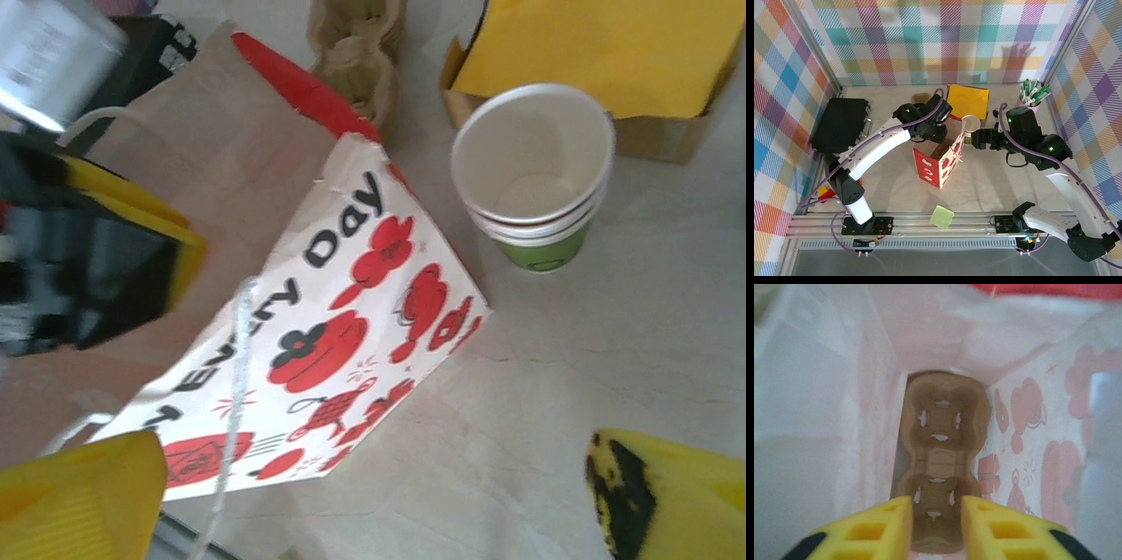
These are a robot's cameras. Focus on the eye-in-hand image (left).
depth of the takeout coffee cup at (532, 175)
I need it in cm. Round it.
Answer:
34 cm.
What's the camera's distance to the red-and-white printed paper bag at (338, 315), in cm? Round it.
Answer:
21 cm.
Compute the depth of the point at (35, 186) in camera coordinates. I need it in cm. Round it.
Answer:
15 cm.
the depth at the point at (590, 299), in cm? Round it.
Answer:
36 cm.
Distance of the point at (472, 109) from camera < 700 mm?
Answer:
Yes.
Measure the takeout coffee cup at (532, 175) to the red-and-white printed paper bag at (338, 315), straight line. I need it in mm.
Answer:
210 mm.
